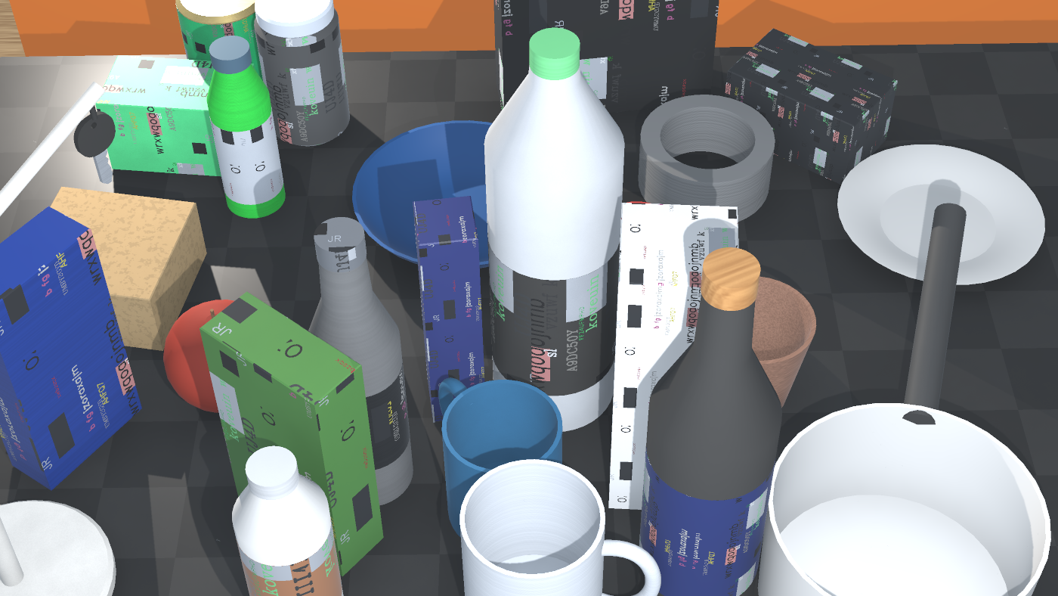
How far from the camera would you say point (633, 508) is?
3.638 ft

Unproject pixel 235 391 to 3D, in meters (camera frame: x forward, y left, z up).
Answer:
(1.010, 0.182, -0.058)

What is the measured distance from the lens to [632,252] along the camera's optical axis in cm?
96.8

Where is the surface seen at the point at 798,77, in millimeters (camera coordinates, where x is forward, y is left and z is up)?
(1328, -220, 180)

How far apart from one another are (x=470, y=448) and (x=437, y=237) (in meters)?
0.16

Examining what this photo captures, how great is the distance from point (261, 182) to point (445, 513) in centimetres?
33.5

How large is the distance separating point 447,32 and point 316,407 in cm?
85.1

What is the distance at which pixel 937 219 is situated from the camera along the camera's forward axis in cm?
113.2

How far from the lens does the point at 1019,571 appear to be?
3.394 ft

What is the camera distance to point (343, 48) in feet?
5.71

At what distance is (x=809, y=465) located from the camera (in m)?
1.07

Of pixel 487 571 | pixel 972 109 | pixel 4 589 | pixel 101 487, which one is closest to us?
pixel 487 571

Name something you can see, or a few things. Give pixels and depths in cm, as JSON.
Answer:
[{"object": "box", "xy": [58, 350], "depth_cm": 106.8}]

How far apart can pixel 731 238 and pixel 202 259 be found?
1.585ft

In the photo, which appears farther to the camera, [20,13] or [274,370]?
[20,13]

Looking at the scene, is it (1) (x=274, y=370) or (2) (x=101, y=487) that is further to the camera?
(2) (x=101, y=487)

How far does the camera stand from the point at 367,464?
1.03 meters

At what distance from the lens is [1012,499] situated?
1033 mm
